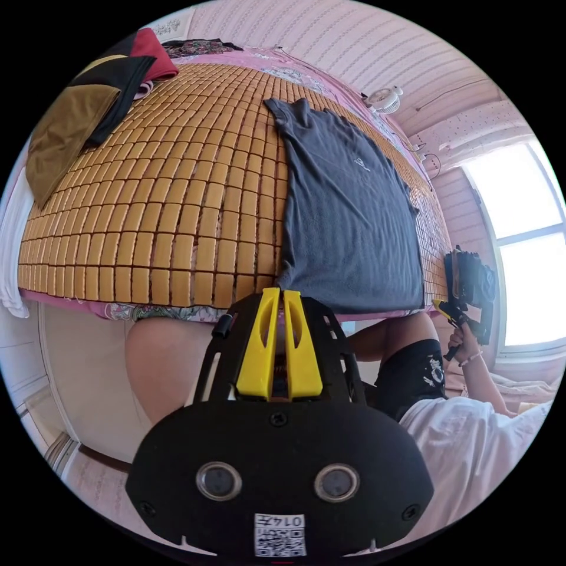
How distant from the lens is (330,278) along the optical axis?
22.5 centimetres

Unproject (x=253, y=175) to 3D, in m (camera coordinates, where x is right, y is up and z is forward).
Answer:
(-0.043, 0.155, 0.194)

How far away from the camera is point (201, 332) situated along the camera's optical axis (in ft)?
0.562

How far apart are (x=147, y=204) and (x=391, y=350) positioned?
0.574m

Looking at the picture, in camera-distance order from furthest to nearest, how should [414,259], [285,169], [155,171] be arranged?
[414,259]
[285,169]
[155,171]

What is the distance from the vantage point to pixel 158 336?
0.140 metres

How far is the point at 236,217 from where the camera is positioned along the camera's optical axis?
0.178 m

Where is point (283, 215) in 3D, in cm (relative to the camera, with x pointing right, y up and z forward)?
(-0.2, 9.6, 20.7)

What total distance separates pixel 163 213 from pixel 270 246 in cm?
13.0

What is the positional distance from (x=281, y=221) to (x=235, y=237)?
0.215 ft

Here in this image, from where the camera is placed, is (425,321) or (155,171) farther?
(425,321)

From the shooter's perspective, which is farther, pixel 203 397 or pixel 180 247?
pixel 180 247

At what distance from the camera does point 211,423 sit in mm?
42

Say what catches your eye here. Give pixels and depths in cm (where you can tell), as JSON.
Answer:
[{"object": "small white fan", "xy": [386, 98]}, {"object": "bamboo mat", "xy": [177, 194], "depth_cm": 14.8}, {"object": "gray short-sleeve shirt", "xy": [342, 206], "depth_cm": 25.4}]

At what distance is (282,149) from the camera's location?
0.219m

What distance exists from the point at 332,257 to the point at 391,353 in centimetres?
34.1

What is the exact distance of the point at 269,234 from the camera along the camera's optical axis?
0.194 metres

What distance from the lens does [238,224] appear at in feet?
0.591
